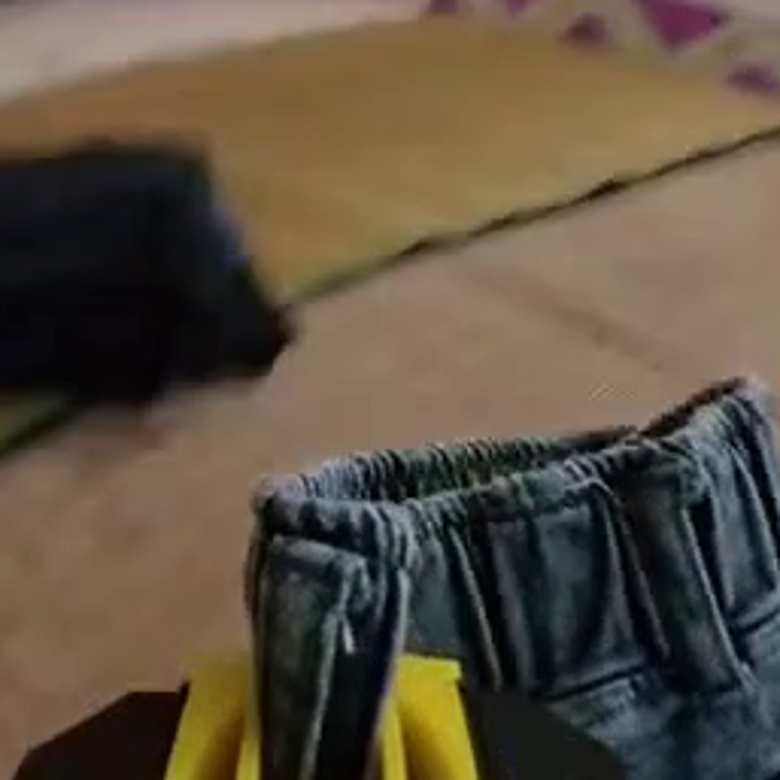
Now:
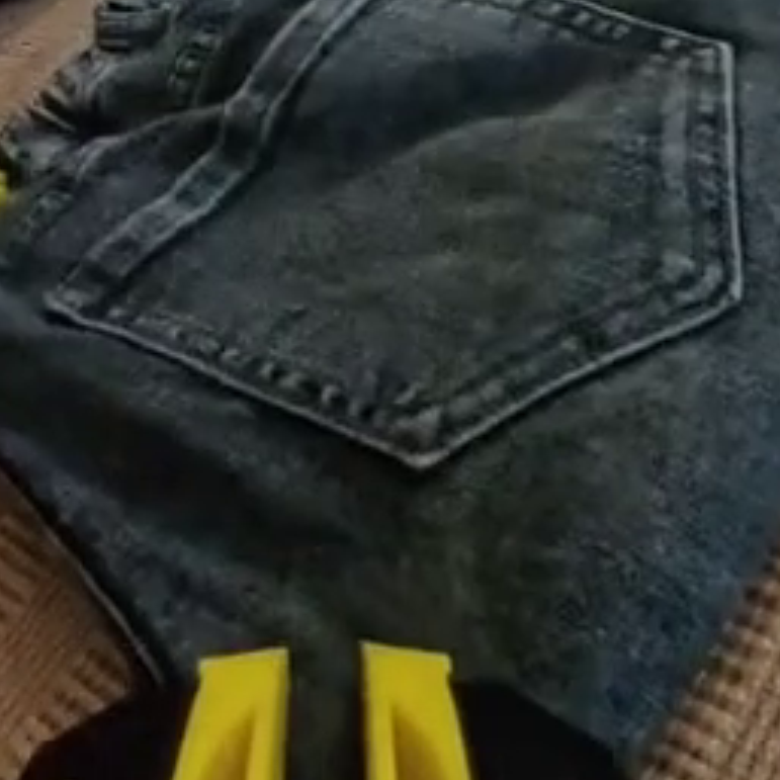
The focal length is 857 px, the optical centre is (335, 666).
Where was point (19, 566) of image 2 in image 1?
out of view
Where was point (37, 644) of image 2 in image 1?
out of view
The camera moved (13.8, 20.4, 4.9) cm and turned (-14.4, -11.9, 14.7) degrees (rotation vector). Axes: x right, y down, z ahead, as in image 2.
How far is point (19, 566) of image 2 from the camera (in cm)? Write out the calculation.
In image 1: out of view, so can't triangulate
Depth ~ 26.4 cm
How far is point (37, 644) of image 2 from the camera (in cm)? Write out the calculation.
In image 1: out of view, so can't triangulate
Depth ~ 24.9 cm
